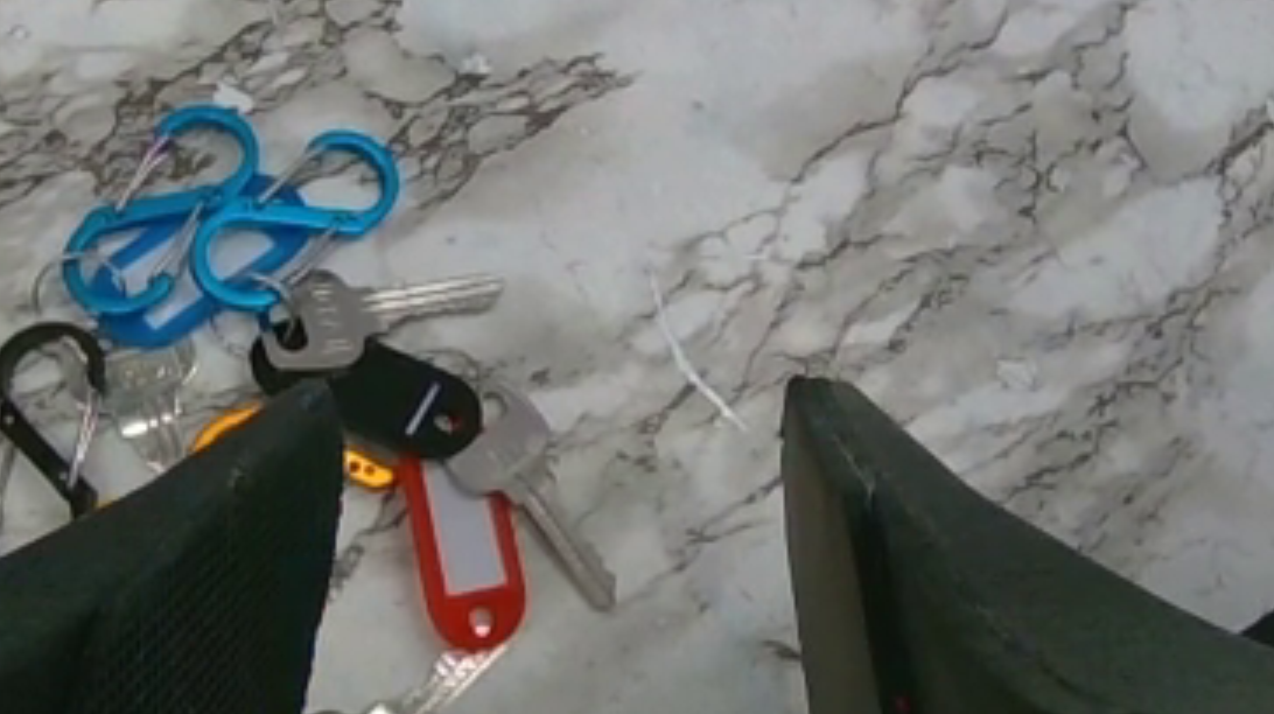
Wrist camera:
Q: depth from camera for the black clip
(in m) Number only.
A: 0.261
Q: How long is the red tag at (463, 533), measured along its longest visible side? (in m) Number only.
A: 0.035
